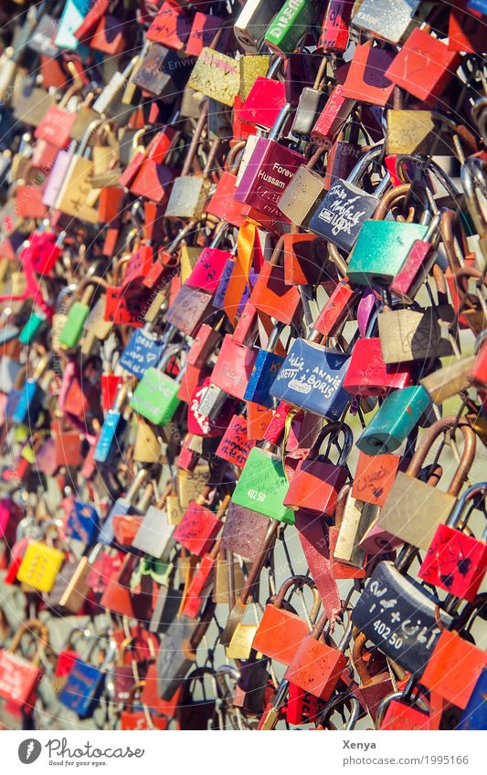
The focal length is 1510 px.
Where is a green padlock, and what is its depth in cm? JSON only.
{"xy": [264, 486], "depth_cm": 96.3}
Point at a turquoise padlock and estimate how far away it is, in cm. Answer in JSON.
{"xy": [382, 251], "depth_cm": 84.1}
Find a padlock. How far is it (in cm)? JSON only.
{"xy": [399, 614], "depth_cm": 82.8}
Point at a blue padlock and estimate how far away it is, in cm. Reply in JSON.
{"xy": [313, 379], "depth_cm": 88.9}
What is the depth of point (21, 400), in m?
1.450
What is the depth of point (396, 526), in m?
0.831
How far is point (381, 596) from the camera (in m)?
0.835
